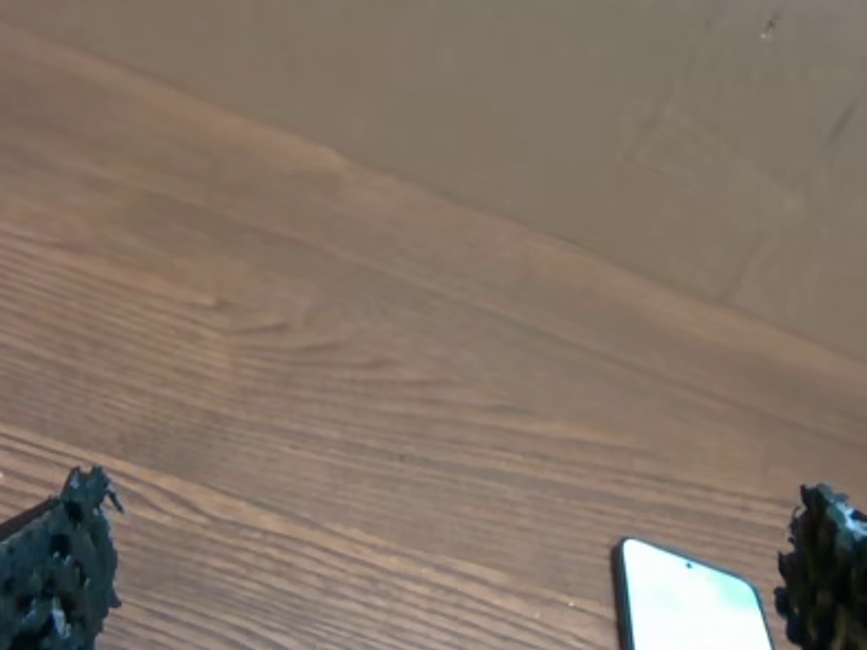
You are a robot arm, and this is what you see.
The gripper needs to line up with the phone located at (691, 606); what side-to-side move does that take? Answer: Right: 4.2 in.
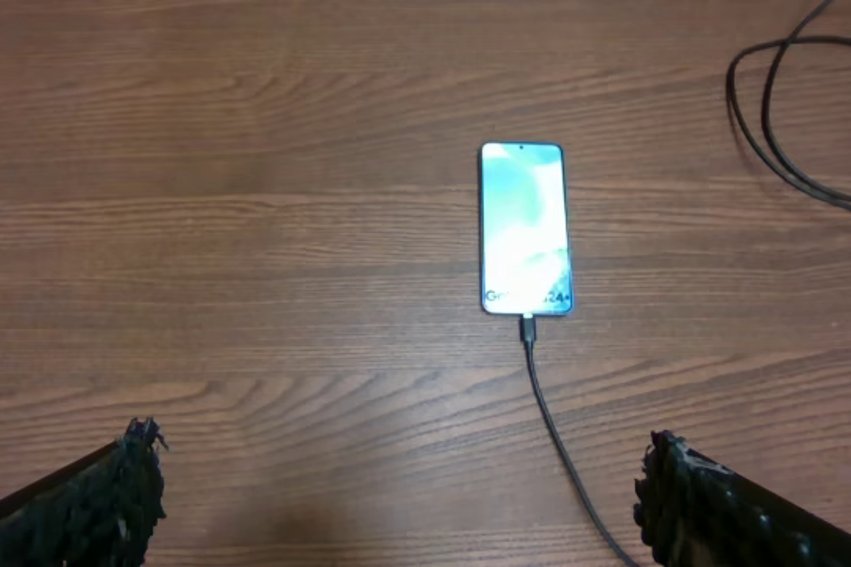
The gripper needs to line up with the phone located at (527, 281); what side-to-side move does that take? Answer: Right: 3.9 in.
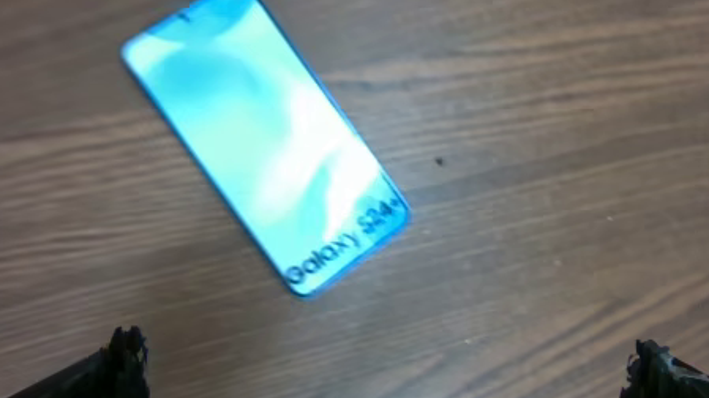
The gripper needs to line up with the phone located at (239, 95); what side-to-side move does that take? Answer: Left: 3.1 in.
